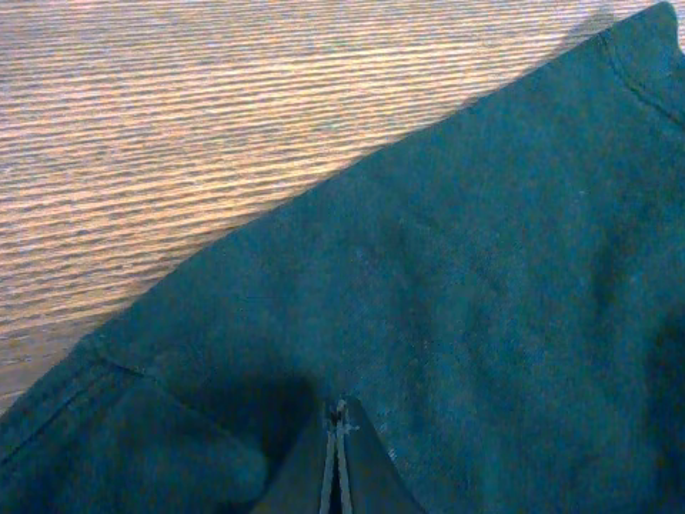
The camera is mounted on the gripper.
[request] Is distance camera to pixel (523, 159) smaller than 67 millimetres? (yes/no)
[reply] No
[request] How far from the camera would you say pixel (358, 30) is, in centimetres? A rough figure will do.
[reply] 14
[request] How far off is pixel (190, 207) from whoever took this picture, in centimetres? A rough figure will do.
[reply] 11
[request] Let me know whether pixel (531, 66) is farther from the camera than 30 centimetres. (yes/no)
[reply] No
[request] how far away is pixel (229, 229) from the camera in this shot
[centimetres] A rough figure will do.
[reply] 11
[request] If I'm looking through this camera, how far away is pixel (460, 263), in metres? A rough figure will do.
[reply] 0.12
